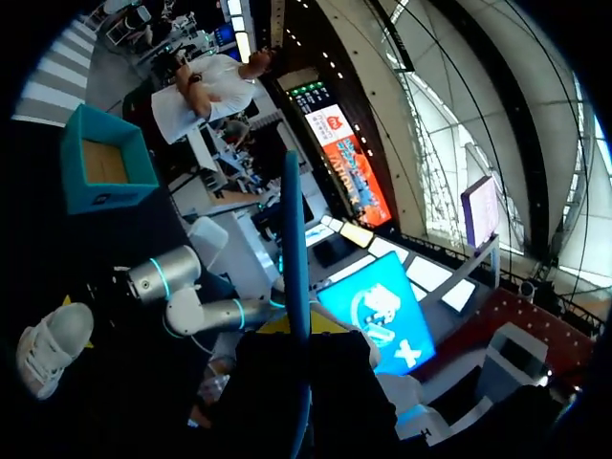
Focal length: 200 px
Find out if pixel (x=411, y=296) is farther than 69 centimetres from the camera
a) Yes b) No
a) Yes
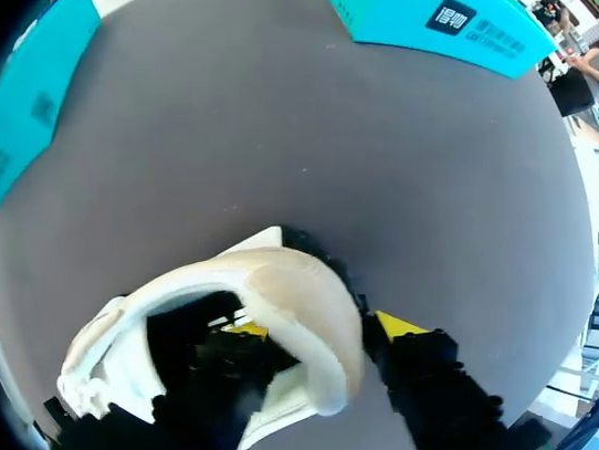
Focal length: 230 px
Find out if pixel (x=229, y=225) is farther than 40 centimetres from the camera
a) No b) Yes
a) No
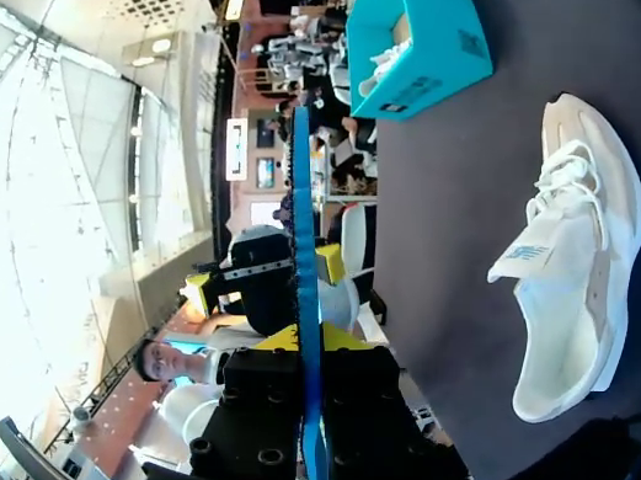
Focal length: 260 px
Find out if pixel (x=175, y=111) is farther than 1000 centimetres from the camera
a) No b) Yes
a) No
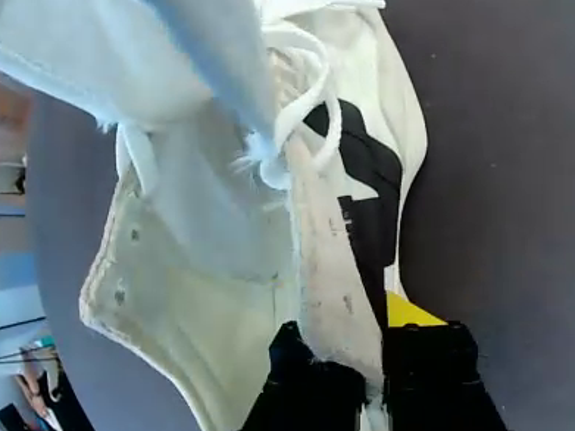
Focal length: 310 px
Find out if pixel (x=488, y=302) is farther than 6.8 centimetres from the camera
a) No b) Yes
b) Yes
